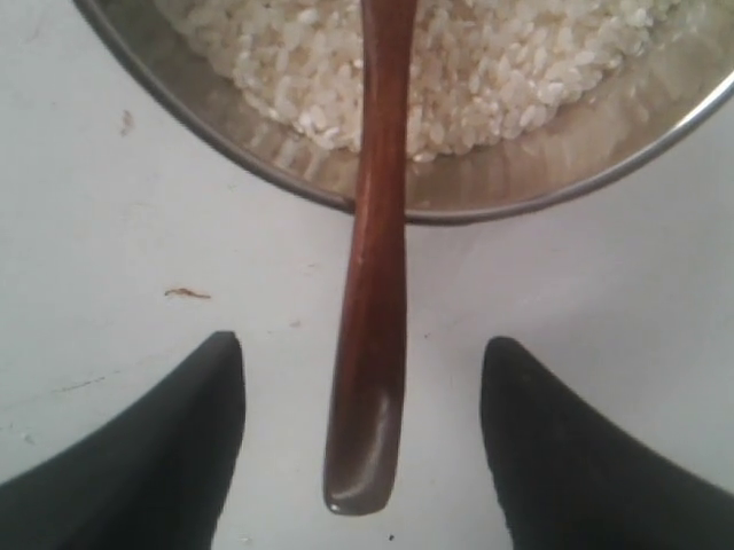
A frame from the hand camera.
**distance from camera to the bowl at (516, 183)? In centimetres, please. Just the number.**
11.6

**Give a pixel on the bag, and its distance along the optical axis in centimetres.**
No bag in view.

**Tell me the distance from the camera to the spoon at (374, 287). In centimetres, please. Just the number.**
10.4

